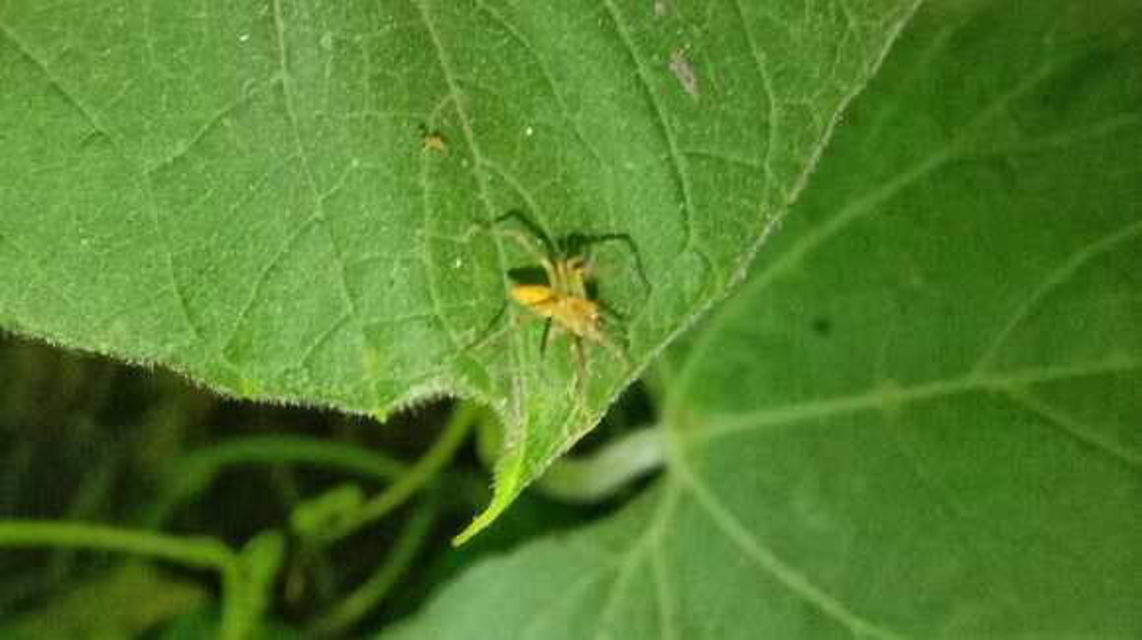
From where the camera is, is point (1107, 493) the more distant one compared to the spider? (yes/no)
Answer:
yes
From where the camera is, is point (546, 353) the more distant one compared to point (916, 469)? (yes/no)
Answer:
no
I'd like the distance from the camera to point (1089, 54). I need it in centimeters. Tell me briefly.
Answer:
Roughly 24.4 cm.
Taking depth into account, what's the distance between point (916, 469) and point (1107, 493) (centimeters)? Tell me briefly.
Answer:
Just about 2.2 cm.
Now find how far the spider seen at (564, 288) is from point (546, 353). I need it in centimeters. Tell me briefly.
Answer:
My estimate is 0.7 cm.
